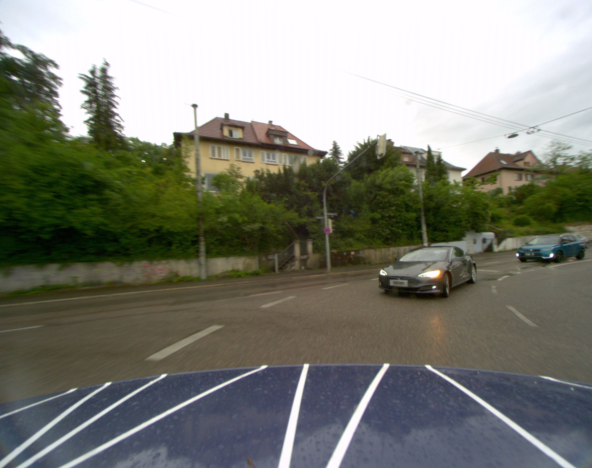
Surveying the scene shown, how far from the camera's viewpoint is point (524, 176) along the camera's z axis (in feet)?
135

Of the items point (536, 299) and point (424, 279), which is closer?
point (424, 279)

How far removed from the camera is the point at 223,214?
12.8 metres

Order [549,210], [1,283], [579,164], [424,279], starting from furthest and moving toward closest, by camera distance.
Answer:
[579,164] > [549,210] > [1,283] > [424,279]

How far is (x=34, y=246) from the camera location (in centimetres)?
992

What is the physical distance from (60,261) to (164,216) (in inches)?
170

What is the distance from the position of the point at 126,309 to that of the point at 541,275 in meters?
17.5

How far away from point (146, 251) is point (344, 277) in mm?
10414

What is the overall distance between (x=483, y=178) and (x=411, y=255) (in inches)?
1432

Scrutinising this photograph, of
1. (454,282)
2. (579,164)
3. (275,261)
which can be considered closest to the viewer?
(454,282)

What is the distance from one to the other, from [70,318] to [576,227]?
160 ft

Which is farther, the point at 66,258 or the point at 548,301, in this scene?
the point at 66,258

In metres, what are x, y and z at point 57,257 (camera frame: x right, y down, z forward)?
(-9.83, 0.98, 10.30)

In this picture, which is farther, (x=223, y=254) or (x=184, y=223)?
(x=223, y=254)

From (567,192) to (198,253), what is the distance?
4401cm

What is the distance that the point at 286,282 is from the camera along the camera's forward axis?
1202cm

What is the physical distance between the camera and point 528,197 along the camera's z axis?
3203 centimetres

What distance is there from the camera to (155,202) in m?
13.0

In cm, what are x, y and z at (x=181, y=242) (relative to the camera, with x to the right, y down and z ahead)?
(-583, 45, 1247)

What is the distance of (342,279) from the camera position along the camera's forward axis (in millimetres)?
13723

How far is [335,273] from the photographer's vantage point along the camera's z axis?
52.7 feet

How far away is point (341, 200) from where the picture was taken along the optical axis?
17906mm

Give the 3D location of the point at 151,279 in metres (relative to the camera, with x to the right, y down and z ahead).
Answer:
(-6.97, 2.24, 11.82)
